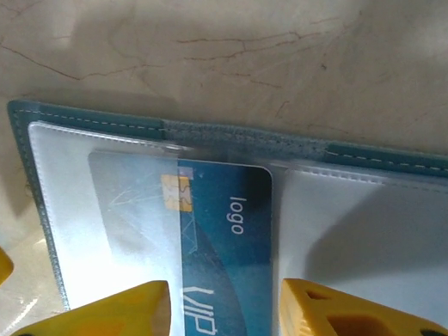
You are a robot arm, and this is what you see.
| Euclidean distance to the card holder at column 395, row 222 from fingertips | 4.9 cm |
